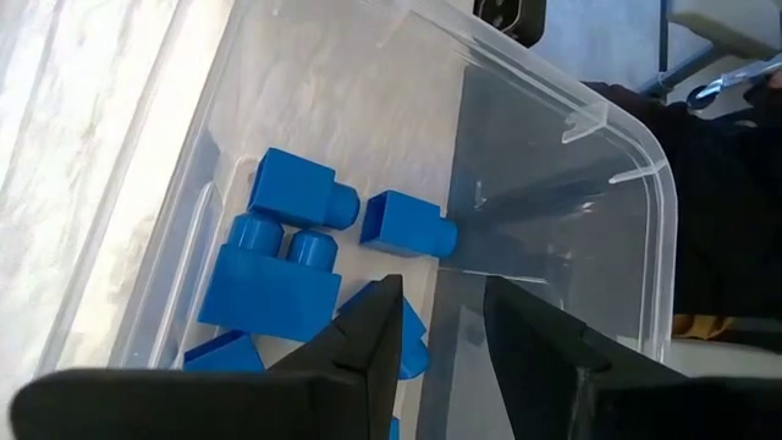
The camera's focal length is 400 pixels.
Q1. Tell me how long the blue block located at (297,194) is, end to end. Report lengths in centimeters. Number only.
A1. 5.8

